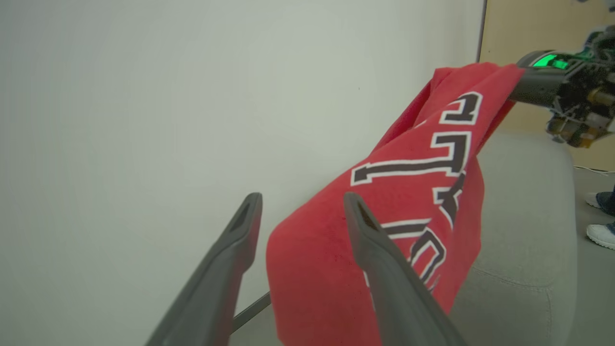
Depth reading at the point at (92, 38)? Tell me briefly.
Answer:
The camera is 32.5 centimetres from the point at (92, 38).
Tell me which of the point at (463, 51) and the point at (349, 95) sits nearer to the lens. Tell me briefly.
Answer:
Closer: the point at (349, 95)
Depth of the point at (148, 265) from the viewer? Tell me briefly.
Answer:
Roughly 44.3 centimetres.
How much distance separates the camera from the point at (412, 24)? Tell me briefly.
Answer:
I'd say 88.2 centimetres.
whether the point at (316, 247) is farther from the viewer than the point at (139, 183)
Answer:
nope
